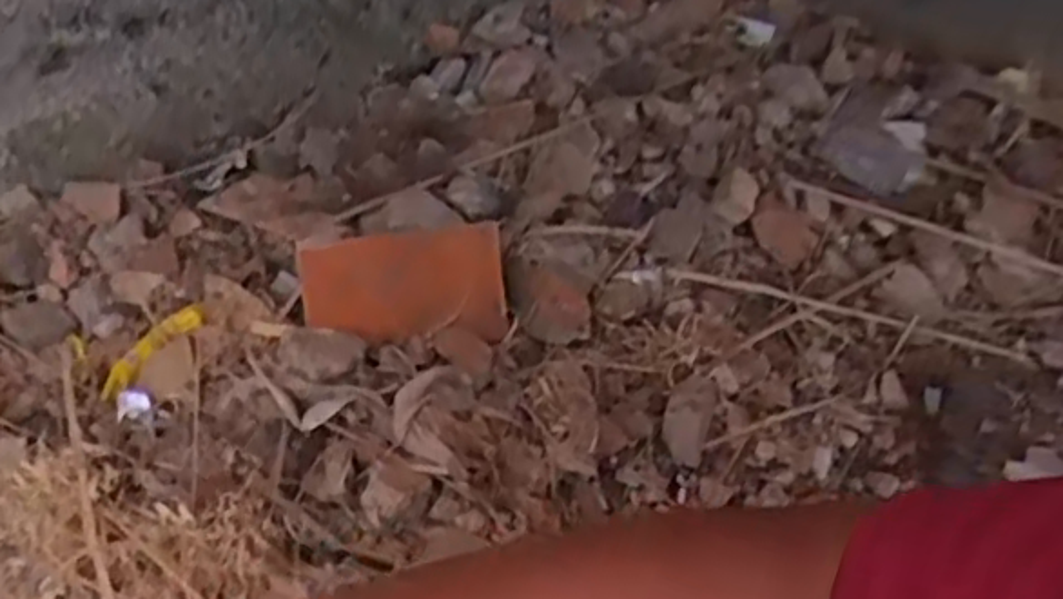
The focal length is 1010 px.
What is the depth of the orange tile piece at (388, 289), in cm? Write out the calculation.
Edge pixels: (302, 302), (504, 282)
Physical size ≈ 20.3 cm
Size in pixels = √((504 - 302)² + (302 - 282)²) = 203 px
Distance from the camera = focal length · physical size / size in pixels = 1010 · 20.3 / 203 = 101.0 cm
